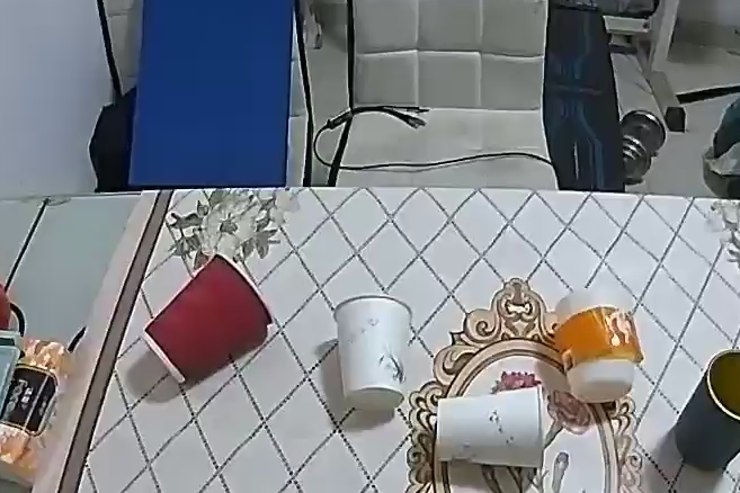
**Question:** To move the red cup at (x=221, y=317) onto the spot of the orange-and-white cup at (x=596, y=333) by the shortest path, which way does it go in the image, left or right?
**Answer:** right

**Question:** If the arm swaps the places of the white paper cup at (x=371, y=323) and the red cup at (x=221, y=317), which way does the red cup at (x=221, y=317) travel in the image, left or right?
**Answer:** right

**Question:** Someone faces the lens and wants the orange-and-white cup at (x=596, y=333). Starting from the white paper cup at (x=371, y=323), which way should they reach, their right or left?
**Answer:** left

